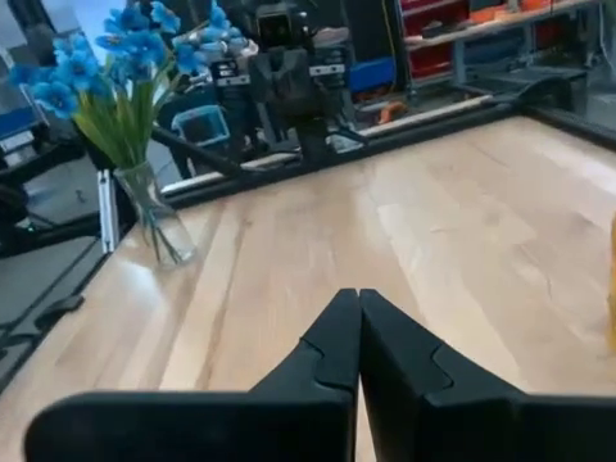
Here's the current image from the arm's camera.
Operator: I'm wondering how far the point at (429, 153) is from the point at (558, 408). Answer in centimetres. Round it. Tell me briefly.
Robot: About 68 cm, straight-line.
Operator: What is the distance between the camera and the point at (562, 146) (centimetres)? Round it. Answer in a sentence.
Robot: The depth is 56 cm.
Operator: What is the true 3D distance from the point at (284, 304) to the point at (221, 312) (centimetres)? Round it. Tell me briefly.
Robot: Somewhere around 7 cm.
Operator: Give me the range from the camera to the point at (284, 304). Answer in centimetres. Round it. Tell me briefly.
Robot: Approximately 42 cm.
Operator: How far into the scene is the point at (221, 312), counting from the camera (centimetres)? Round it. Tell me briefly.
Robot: Approximately 44 cm.
